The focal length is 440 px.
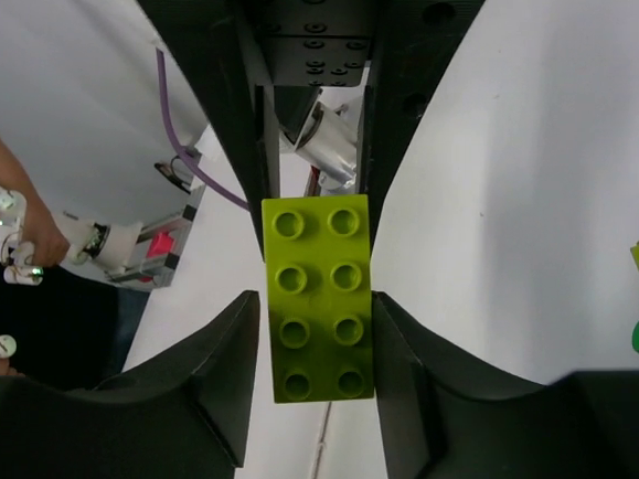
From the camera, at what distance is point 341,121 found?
512mm

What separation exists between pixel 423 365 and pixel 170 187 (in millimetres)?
1681

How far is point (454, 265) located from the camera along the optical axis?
37.3 cm

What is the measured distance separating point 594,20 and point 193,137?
1.17m

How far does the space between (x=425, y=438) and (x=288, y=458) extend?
0.39 meters

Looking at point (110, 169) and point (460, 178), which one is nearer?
point (460, 178)

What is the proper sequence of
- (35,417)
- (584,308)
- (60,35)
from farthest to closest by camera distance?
(60,35)
(584,308)
(35,417)

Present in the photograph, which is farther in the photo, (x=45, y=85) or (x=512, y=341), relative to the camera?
(x=45, y=85)

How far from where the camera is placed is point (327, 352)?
0.13 m

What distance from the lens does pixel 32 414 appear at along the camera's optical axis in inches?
1.49

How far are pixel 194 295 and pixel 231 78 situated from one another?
661mm

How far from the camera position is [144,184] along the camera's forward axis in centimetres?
167.8

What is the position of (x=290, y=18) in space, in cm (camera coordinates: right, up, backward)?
(-0.9, 6.8, -13.2)

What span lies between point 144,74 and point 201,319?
0.77m

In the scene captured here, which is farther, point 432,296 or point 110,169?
point 110,169

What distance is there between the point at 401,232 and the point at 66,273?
878mm

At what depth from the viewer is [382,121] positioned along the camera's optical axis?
0.14 meters

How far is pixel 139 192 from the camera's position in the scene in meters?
1.73

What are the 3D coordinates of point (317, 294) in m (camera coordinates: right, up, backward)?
(-0.001, -0.016, -0.130)

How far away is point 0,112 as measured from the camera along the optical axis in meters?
1.37

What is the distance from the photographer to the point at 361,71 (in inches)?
6.80

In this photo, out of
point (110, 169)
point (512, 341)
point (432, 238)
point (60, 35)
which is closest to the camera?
point (512, 341)

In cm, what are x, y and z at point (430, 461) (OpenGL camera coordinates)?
(1.9, -3.8, -7.3)
